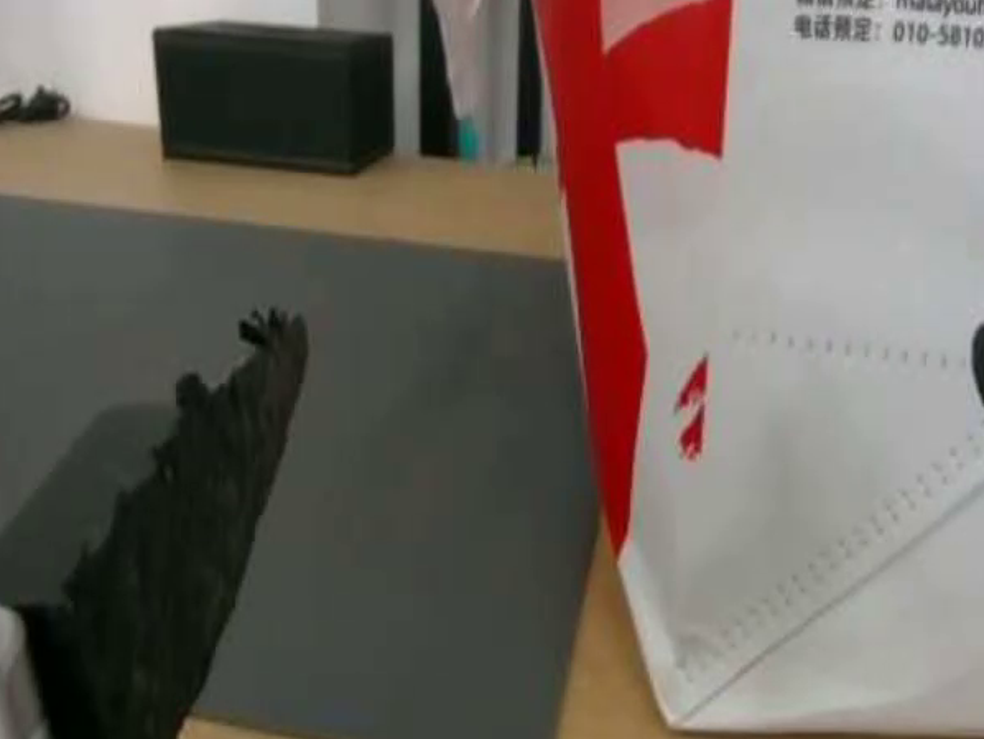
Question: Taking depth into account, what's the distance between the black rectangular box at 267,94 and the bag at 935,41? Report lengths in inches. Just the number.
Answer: 27.7

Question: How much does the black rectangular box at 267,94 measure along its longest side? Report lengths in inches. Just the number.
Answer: 8.9

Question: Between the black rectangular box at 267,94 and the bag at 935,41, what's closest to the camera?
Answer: bag

